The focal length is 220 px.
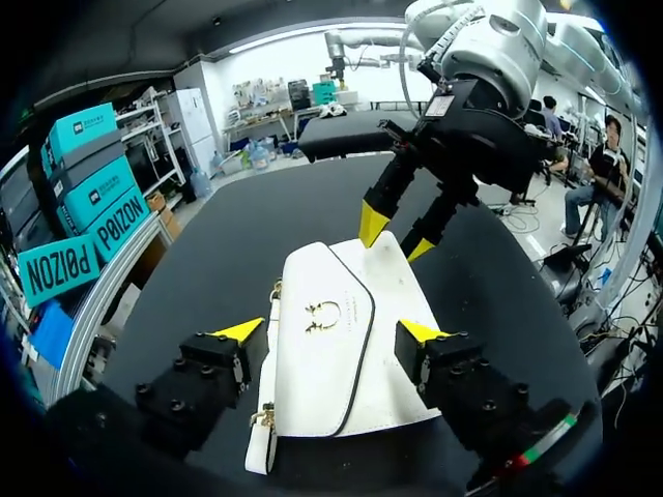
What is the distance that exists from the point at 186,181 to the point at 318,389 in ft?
12.921

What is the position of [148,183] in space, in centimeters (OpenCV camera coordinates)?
(-276.4, -96.1, 236.7)

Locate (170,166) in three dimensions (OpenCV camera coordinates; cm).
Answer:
(-270.3, -136.4, 278.3)

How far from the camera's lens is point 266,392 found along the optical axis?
17.5 centimetres

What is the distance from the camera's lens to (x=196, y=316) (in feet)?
0.872

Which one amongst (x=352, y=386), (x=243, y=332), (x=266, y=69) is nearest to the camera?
(x=243, y=332)

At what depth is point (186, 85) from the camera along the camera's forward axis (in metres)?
2.972

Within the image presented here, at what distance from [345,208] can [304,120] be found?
13.739 ft

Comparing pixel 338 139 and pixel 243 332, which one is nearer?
pixel 243 332

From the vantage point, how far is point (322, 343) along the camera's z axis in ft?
0.540

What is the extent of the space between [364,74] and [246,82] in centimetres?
247.2

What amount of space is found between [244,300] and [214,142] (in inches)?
187.76

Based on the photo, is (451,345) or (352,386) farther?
(352,386)

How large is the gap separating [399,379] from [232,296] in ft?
0.815

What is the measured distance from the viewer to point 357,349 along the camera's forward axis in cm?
15.5

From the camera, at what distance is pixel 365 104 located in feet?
12.054

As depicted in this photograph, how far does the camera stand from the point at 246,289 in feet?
0.975

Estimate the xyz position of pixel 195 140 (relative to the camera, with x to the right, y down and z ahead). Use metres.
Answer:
(-2.502, -1.972, 3.131)

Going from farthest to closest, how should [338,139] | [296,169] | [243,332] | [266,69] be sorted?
[266,69]
[338,139]
[296,169]
[243,332]

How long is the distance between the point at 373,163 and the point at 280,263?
45.1 cm

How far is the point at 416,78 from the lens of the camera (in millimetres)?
3187

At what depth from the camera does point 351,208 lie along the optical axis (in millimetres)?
424

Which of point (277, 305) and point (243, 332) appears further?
point (277, 305)
